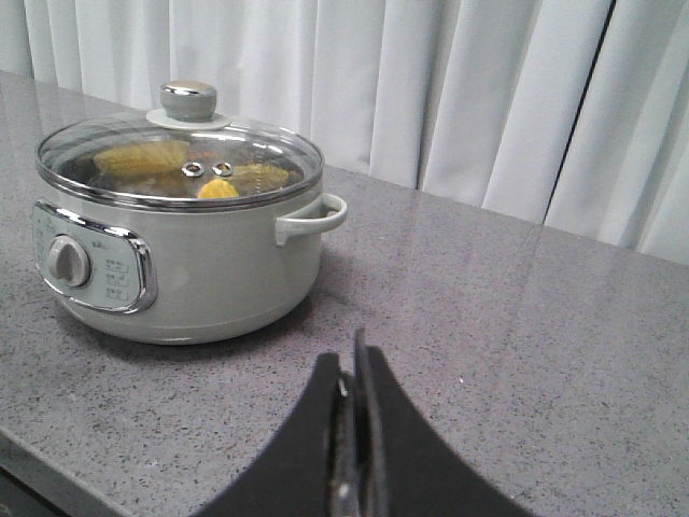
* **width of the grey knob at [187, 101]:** 4.5 cm
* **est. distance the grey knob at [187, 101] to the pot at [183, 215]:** 12.4 cm
